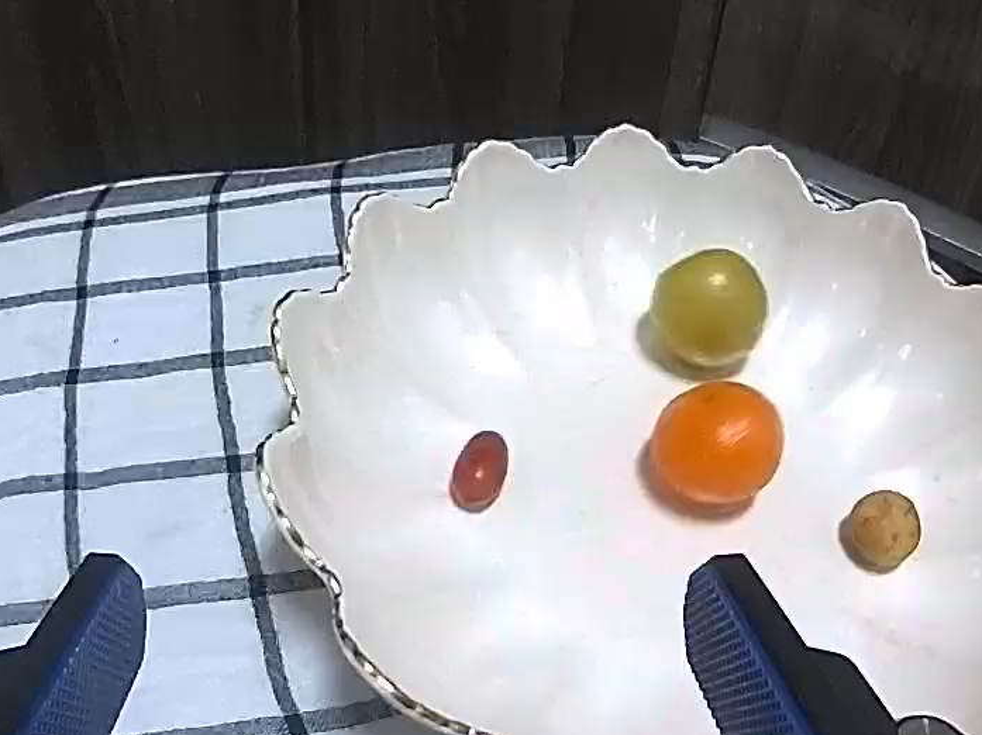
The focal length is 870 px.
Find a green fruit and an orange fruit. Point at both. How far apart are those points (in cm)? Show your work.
Green fruit: pixel (707, 307), depth ≈ 30.8 cm
Orange fruit: pixel (717, 445), depth ≈ 27.5 cm
Gap across the image ≈ 4.8 cm
Depth gap = 30.8 − 27.5 = 3.3 cm
Distance = √(gap across the image² + depth gap²) = √(4.8² + 3.3²) = 5.8 cm
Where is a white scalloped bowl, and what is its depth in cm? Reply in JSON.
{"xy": [538, 649], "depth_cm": 25.2}
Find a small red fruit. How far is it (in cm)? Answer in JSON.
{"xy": [478, 469], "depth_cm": 28.9}
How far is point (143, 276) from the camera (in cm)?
38.1
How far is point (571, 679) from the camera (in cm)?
24.4
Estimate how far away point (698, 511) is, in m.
0.292
